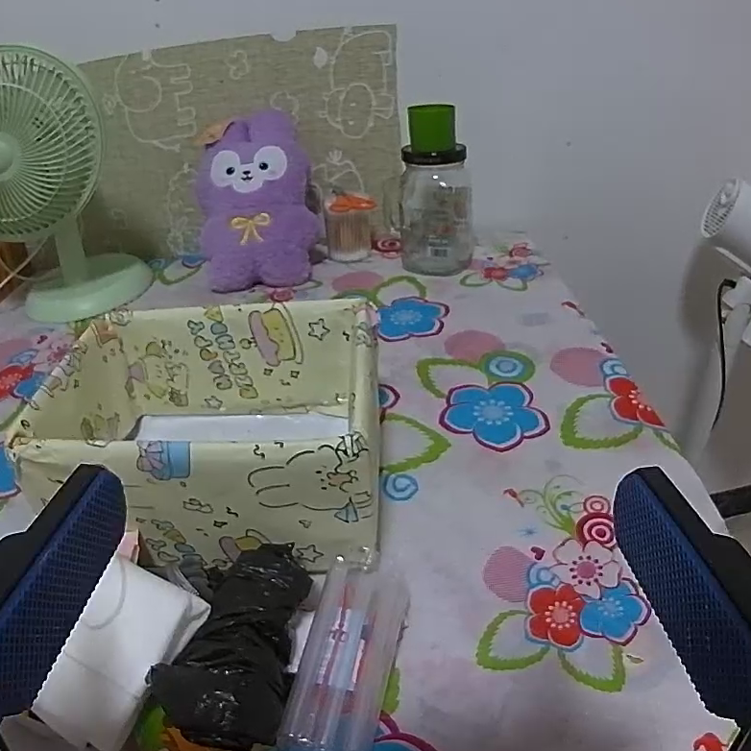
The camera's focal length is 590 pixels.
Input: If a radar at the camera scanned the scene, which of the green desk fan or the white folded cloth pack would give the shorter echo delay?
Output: the white folded cloth pack
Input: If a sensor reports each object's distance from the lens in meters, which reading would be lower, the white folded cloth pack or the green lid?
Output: the white folded cloth pack
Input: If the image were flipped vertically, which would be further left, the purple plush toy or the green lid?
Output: the purple plush toy
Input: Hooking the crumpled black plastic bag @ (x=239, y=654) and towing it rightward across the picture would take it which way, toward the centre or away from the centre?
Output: toward the centre
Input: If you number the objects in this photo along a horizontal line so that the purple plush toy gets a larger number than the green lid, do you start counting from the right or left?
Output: right
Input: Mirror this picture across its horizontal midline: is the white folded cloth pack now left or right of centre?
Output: left
